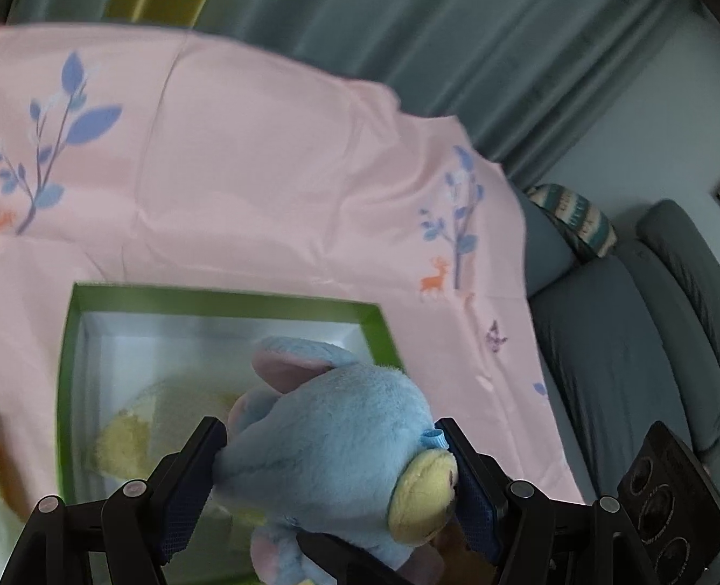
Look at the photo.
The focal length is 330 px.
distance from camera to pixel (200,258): 33 cm.
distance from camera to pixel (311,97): 37 cm.
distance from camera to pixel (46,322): 18 cm.
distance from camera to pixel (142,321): 22 cm.
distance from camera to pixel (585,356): 67 cm.
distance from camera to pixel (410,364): 40 cm.
